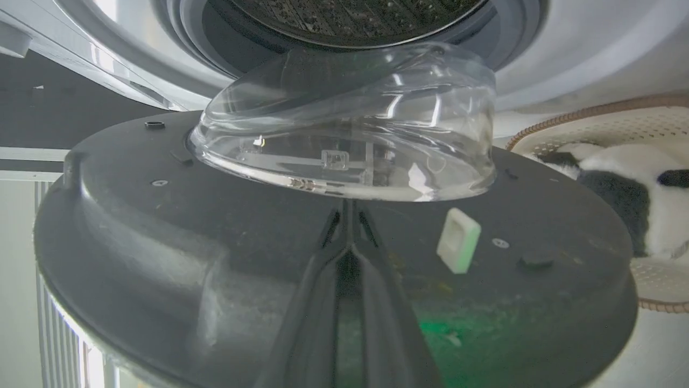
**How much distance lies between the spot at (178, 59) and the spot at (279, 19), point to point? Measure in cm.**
About 15.0 cm

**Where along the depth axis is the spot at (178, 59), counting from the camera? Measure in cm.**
About 30.2 cm

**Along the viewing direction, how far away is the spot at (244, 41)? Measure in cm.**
About 32.6 cm

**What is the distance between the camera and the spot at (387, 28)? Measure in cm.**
About 38.4 cm

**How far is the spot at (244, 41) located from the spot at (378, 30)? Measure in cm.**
About 19.3 cm

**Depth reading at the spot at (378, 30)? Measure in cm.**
About 38.9 cm

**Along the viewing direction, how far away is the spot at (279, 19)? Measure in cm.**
About 36.8 cm

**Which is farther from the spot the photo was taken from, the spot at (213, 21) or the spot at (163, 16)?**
The spot at (213, 21)

